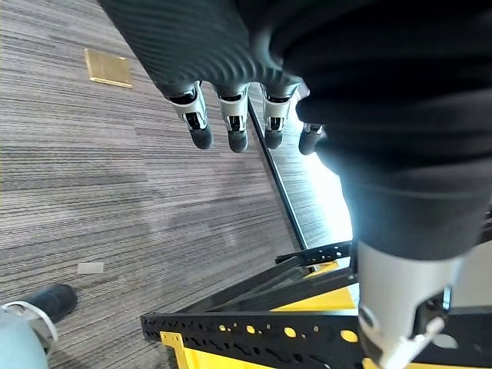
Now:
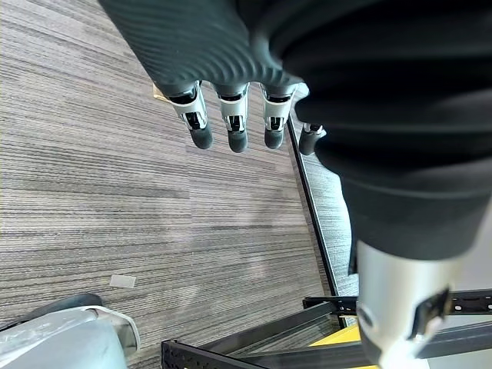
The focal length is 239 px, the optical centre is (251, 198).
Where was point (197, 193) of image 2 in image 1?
[155, 175]
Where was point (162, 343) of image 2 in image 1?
[141, 316]
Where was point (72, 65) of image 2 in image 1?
out of view
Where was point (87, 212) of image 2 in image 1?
[39, 207]
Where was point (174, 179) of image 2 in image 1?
[127, 164]
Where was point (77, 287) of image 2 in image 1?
[44, 280]
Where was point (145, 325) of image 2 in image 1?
[121, 304]
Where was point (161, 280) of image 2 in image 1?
[130, 262]
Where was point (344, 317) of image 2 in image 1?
[312, 267]
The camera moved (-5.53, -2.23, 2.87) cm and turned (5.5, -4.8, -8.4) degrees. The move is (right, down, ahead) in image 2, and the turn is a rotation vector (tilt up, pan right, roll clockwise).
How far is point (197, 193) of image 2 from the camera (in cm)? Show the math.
Same point in image 1: (155, 175)
Lens distortion: small
With the camera's turn undone = (155, 175) rotated by (-5.5, 4.8, 8.4) degrees = (181, 186)
Shift in x = 181 − 197 = -16 px
Pixels from centre = 181 − 251 = -70 px
Depth = (focal length × move right − pixels from centre × move ahead) / shift = (239 × (-5.53) − (-70) × 2.87) / (-16) = (-1321.67 − (-200.9)) / (-16) = -1120.77 / (-16) = 70.0 cm
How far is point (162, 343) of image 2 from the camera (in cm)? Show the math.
Same point in image 1: (141, 316)
Lens distortion: small
With the camera's turn undone = (141, 316) rotated by (-5.5, 4.8, 8.4) degrees = (142, 324)
Shift in x = 142 − 162 = -20 px
Pixels from centre = 142 − 251 = -109 px
Depth = (focal length × move right − pixels from centre × move ahead) / shift = (239 × (-5.53) − (-109) × 2.87) / (-20) = (-1321.67 − (-312.83)) / (-20) = -1008.84 / (-20) = 50.4 cm
